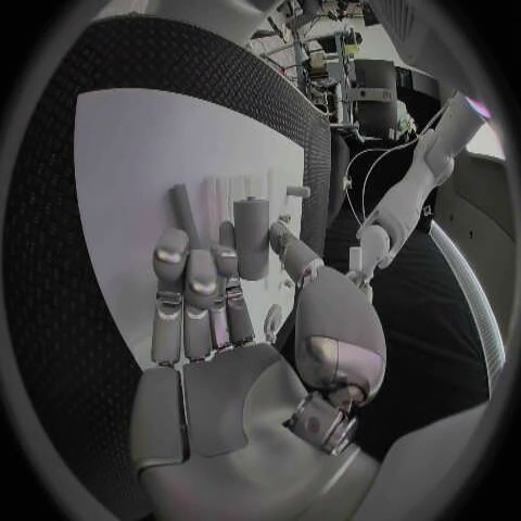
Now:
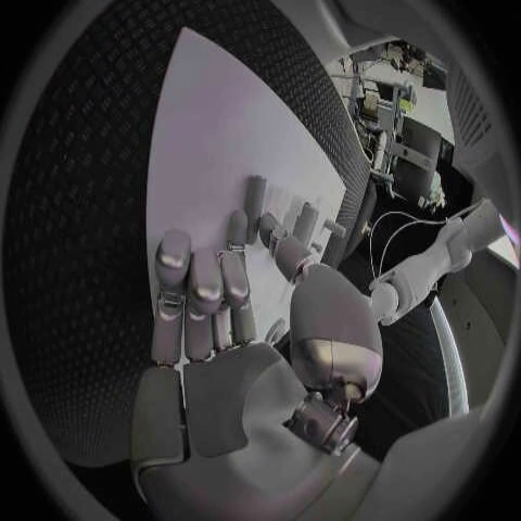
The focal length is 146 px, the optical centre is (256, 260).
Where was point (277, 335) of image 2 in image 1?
[275, 323]
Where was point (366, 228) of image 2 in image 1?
[346, 183]
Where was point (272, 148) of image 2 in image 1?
[195, 144]
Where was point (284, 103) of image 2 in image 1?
[196, 97]
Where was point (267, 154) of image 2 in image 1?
[191, 152]
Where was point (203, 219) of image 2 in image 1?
[145, 241]
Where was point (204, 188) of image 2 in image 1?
[136, 213]
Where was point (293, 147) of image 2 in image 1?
[220, 132]
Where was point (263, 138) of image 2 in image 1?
[180, 140]
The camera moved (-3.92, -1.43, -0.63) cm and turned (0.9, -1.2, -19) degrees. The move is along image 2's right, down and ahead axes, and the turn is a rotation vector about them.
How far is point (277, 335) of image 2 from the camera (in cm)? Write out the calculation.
In image 1: (275, 323)
Lens distortion: too large to triangulate
Depth by eye ≈ 32.4 cm
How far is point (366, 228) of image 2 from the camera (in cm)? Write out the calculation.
In image 1: (346, 183)
Lens distortion: too large to triangulate
Depth by eye ≈ 135.3 cm
